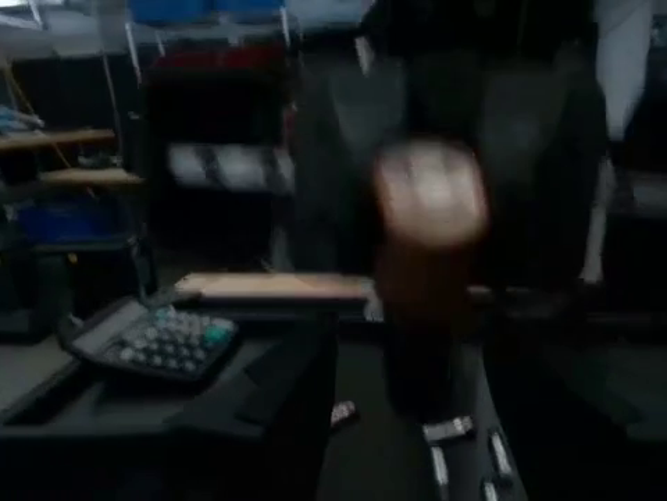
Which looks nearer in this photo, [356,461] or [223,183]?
[223,183]

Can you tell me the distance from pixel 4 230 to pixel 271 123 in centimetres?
331.0

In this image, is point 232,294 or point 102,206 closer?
point 232,294

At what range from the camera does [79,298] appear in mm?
2218

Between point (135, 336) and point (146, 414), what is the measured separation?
11.1cm

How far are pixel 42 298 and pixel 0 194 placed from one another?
0.944 m

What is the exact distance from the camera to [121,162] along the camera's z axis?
2980 millimetres

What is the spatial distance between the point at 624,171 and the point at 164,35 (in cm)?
383.7

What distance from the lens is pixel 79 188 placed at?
121.47 inches

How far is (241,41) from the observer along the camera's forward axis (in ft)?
10.763

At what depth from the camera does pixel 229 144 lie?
14.8 cm

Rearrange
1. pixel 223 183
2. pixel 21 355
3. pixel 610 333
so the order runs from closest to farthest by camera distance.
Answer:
pixel 223 183
pixel 610 333
pixel 21 355

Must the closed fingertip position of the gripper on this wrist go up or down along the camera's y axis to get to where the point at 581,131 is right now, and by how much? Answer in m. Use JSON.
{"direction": "up", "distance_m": 0.048}

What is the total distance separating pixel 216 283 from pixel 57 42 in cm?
415.7

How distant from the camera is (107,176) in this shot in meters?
2.749

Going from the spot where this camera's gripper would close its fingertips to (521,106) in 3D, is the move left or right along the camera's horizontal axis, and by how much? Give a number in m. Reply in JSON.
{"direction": "right", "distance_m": 0.026}

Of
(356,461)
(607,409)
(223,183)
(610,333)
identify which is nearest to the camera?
(607,409)

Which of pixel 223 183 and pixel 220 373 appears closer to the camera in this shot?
pixel 223 183

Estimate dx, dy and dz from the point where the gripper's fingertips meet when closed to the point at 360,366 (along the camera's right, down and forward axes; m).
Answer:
(0.011, 0.099, 0.352)

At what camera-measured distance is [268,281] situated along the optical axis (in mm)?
690

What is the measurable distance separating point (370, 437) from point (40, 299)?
8.252 ft

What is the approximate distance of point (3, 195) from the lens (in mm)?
2869

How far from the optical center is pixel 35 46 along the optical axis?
389.2 centimetres

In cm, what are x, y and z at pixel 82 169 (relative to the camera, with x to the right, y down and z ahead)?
(-162.3, -52.8, 302.6)

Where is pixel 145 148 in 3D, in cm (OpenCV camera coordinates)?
(-5.8, -3.2, 14.4)

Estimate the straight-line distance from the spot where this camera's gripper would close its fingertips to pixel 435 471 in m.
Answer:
0.252

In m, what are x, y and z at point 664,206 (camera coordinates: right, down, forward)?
(0.093, -0.012, 0.119)
